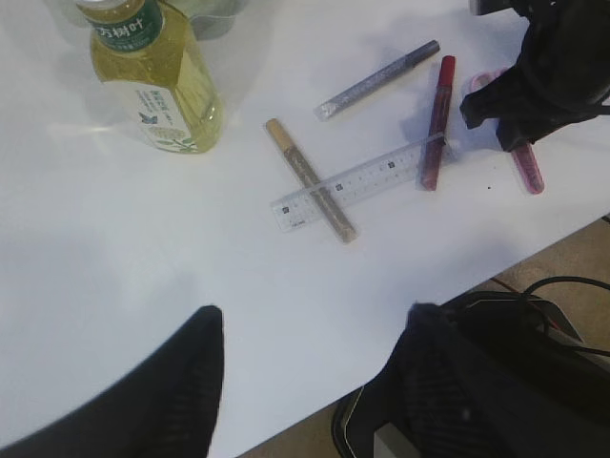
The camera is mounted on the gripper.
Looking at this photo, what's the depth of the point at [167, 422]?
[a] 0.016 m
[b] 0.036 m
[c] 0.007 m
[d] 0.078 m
d
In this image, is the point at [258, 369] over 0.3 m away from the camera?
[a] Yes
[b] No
a
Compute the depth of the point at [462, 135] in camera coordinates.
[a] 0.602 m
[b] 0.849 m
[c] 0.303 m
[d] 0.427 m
d
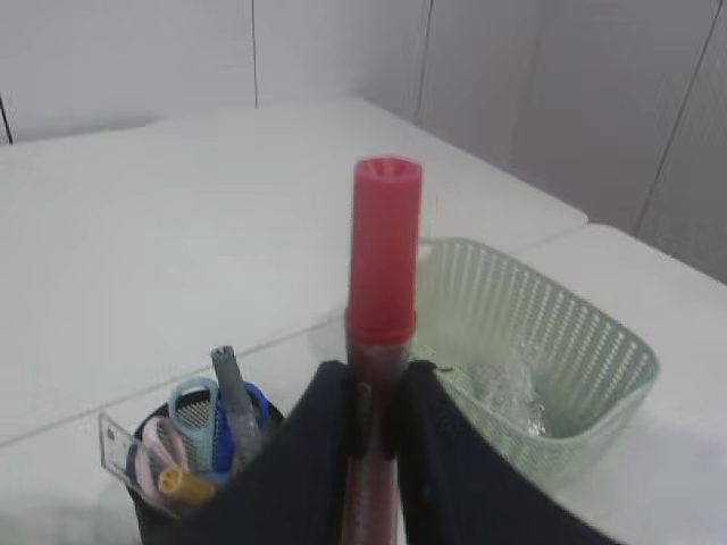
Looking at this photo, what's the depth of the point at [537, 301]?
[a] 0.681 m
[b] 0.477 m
b
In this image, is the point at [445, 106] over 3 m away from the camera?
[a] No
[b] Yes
a
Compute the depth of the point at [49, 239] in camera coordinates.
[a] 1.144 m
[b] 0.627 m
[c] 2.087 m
b
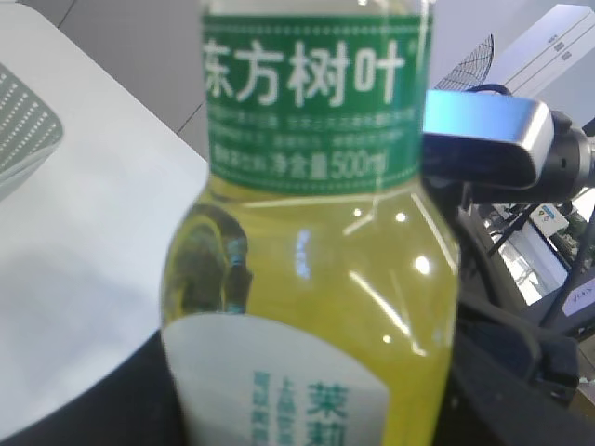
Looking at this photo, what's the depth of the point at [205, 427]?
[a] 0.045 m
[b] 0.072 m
b
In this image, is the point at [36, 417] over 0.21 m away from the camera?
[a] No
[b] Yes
b
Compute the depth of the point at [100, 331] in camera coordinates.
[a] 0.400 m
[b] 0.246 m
a
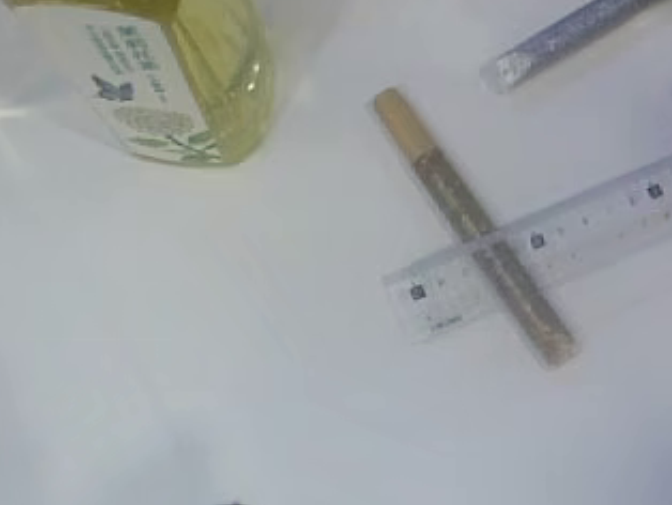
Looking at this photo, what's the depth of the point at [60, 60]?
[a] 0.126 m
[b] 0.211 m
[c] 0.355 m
c
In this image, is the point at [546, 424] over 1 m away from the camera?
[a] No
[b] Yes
a
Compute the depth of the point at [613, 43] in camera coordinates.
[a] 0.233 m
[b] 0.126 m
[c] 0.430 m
c
